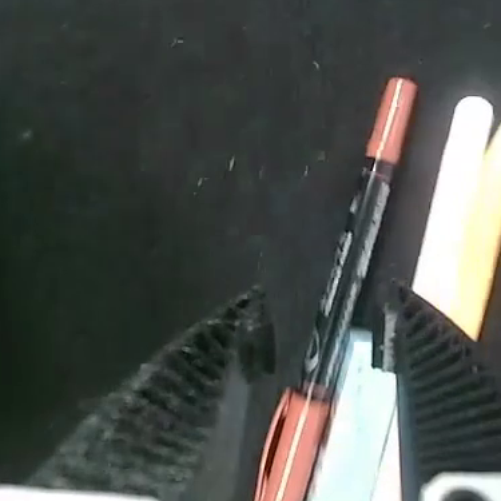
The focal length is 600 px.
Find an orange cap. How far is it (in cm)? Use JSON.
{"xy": [396, 104], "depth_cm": 18.2}
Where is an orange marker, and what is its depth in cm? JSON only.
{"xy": [298, 425], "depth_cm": 17.7}
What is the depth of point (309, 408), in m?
0.18
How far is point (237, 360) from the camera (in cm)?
11.3
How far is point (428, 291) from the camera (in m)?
0.18
